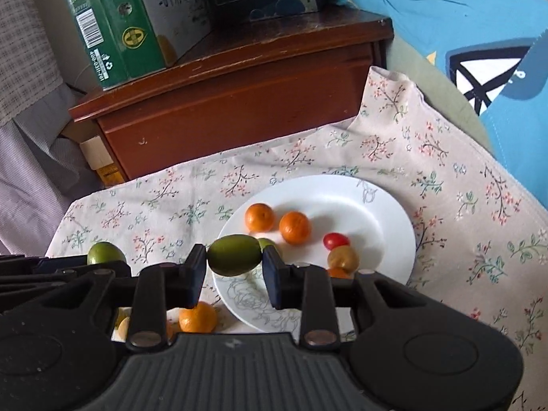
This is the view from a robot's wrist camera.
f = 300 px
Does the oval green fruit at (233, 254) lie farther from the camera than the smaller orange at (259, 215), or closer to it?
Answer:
Closer
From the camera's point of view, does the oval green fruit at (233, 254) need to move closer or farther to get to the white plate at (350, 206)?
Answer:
Farther
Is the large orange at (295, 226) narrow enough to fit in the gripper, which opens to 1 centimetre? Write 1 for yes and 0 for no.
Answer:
0
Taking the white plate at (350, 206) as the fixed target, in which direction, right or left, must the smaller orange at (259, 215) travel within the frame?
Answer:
Right
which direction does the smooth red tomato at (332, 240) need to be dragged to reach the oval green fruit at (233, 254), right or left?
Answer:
Left
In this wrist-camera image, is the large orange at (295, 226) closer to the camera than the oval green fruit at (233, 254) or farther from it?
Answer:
Farther
